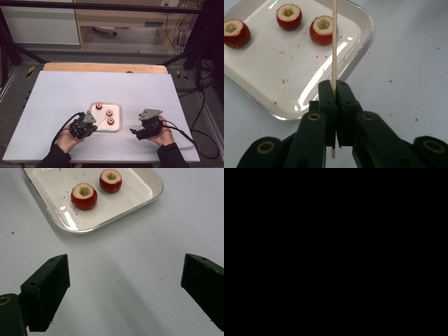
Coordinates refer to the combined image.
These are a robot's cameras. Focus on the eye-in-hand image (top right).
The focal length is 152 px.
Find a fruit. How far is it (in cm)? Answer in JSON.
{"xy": [323, 30], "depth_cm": 15.7}
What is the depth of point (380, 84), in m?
0.16
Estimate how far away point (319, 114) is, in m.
0.07
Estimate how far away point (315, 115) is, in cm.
7.2
